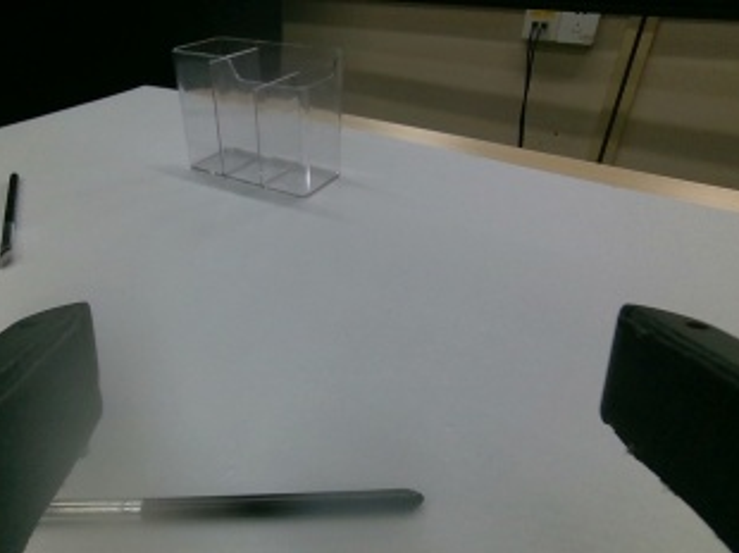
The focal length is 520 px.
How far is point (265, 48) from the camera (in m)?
0.426
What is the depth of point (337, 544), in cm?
18.1
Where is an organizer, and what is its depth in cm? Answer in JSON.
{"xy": [261, 113], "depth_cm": 38.8}
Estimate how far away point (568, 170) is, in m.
0.491
